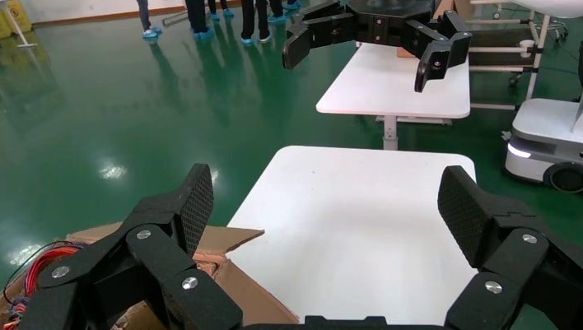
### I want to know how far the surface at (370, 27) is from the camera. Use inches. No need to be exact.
~13 inches

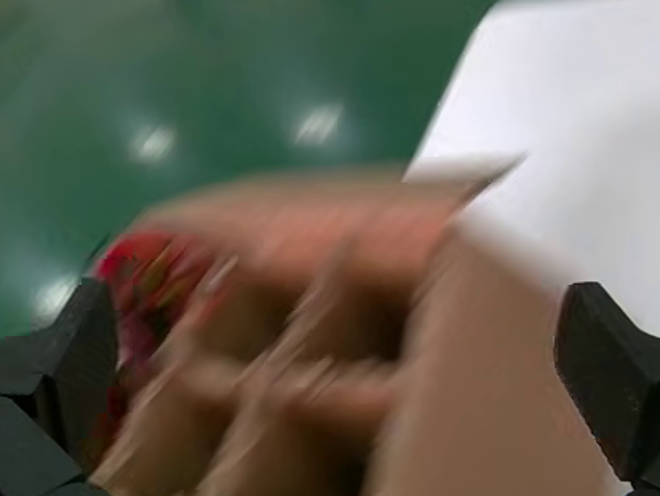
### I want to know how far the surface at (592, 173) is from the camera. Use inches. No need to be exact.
~30 inches

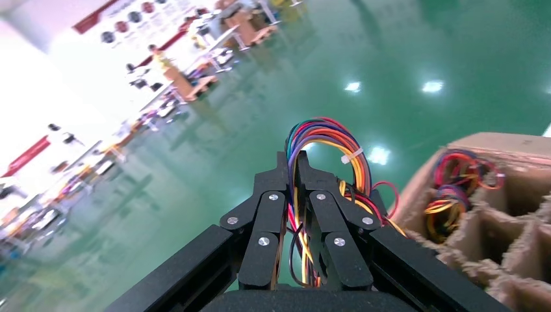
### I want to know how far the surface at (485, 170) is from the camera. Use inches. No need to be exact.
~19 inches

